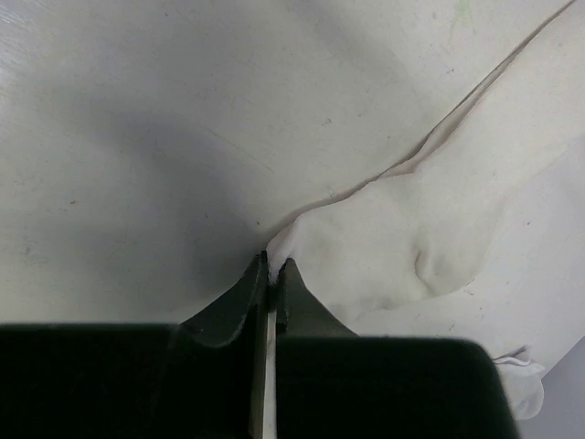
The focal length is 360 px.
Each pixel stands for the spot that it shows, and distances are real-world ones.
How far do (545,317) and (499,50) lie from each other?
0.381 m

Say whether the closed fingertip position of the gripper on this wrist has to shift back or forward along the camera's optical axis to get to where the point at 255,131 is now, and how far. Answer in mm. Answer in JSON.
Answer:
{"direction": "back", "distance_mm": 25}

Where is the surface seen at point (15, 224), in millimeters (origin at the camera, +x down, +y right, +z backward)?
(1, -81, -104)

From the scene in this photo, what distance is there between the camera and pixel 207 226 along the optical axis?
5.34 inches

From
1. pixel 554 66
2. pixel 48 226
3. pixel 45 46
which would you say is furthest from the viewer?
pixel 554 66

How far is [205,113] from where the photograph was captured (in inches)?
4.45

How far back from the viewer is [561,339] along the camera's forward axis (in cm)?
51.9

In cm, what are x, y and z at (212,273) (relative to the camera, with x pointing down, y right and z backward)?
(2.2, -3.3, -14.9)

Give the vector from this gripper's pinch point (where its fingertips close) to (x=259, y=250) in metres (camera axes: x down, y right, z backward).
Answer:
(-0.006, -0.008, -0.005)

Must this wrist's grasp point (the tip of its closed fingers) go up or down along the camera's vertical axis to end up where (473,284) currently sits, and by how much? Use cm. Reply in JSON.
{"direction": "down", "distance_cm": 3.1}

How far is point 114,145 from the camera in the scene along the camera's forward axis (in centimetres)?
10.6

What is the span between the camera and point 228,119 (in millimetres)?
118

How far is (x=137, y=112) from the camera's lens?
104 mm

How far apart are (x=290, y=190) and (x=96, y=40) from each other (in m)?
0.081

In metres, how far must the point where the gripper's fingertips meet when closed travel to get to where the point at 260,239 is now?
0.013

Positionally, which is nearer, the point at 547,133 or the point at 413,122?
the point at 413,122

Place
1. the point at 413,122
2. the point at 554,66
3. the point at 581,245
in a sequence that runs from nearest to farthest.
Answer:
the point at 413,122 → the point at 554,66 → the point at 581,245

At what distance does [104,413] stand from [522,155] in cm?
23.4

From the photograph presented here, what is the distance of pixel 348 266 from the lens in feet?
0.584

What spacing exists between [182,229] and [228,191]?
22 mm

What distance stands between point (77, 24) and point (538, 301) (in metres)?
0.444

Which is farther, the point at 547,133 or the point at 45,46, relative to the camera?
the point at 547,133

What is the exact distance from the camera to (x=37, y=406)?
0.030 meters

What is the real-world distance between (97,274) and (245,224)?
0.056m

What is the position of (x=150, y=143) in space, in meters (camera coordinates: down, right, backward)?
(-0.024, -0.043, -0.110)

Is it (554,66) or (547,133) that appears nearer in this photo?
(554,66)

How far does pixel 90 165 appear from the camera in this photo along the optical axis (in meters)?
0.106
